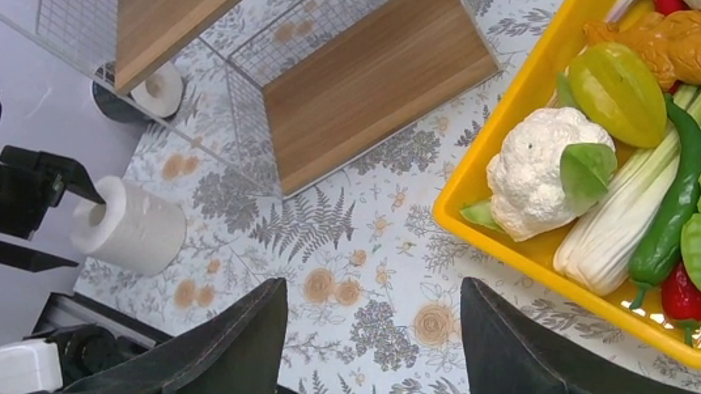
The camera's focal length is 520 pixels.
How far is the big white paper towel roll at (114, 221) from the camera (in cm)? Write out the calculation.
Physical size ≈ 14.0 cm
Opposite edges: (79, 204), (176, 252)
Size in pixels = √((176 − 79)² + (252 − 204)²) = 108 px
Depth = focal length × physical size / size in pixels = 520 × 14.0 / 108 = 67.4 cm
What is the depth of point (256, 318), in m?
0.112
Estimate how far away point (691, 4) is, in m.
0.422
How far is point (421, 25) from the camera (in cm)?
61.6
